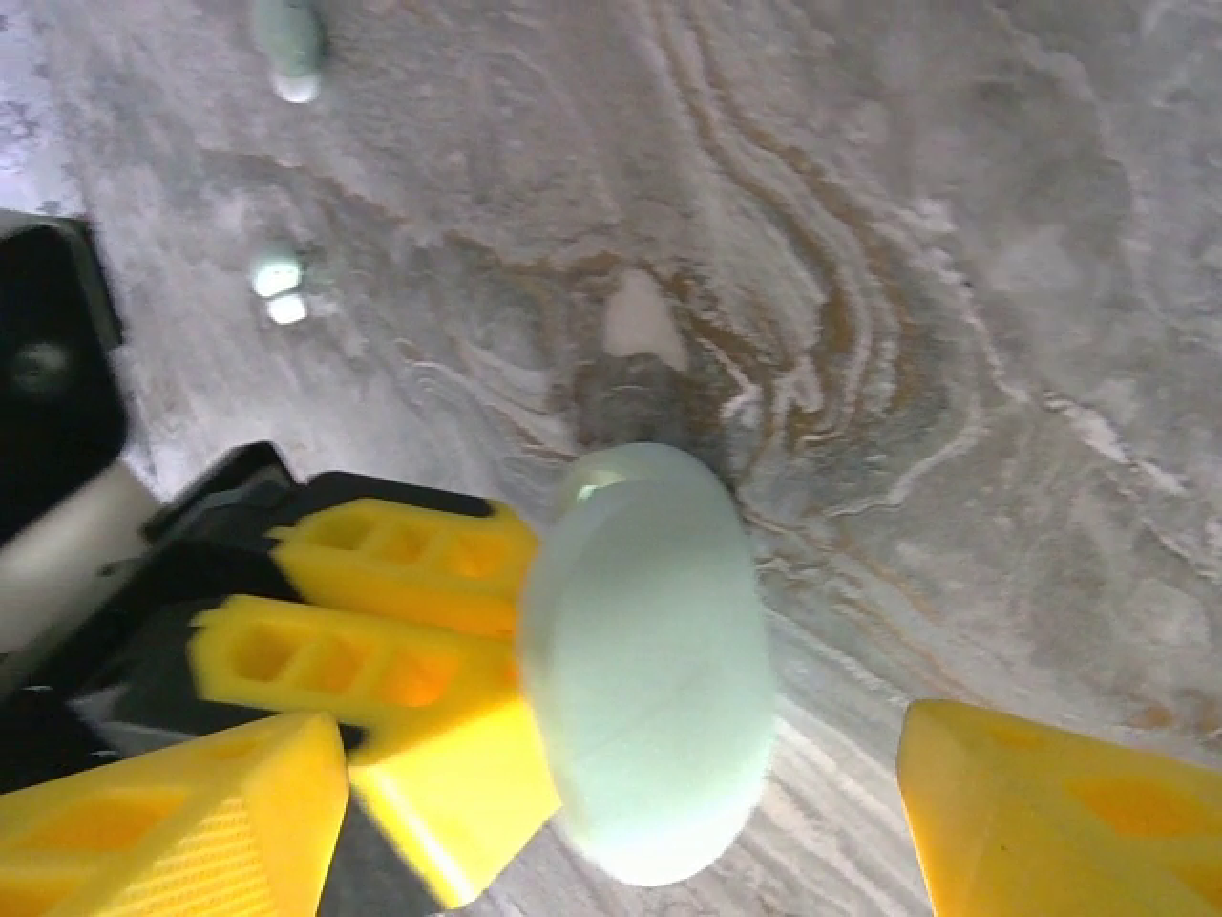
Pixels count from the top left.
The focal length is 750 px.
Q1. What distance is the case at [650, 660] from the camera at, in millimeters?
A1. 104

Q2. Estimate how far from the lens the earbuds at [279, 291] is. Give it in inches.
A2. 9.9

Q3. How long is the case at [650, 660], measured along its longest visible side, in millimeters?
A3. 71

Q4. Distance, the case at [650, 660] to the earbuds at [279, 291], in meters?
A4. 0.206

